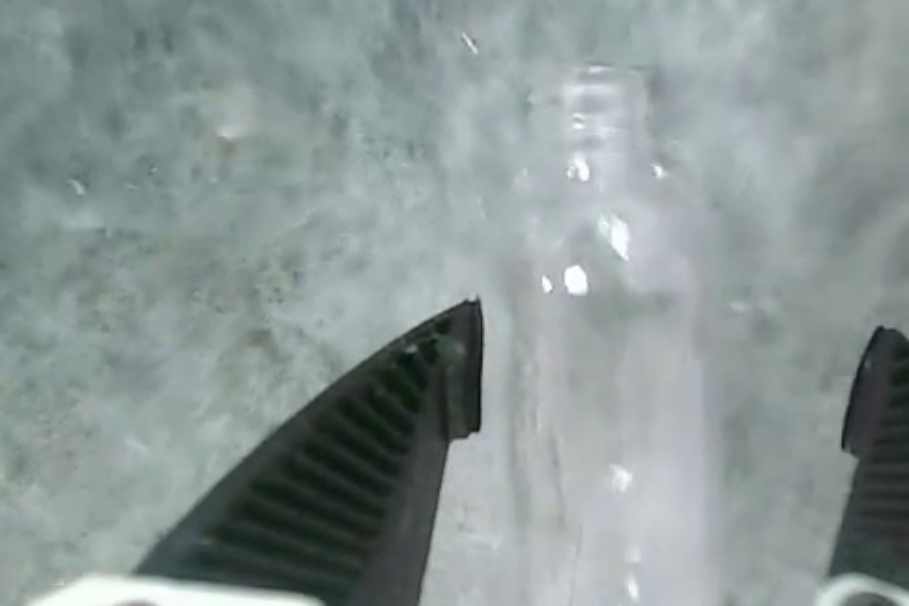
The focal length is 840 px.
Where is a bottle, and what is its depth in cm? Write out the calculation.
Position in the image: (610, 416)
Edge pixels: (514, 358), (703, 354)
Apparent span = √((703 - 514)² + (358 - 354)²) = 189 px
Real span ≈ 3.9 cm
Depth = focal length × real span / apparent span = 840 × 3.9 / 189 = 17.3 cm
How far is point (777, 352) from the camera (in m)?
0.176
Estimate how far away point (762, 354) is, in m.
0.175
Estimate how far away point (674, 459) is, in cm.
17.9
